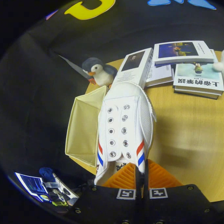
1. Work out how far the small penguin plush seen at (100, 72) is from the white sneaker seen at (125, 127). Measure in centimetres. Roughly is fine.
The distance is about 45 cm.
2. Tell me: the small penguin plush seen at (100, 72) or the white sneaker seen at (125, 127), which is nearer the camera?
The white sneaker is the nearer one.
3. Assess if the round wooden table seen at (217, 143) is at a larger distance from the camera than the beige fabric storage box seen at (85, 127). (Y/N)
N.
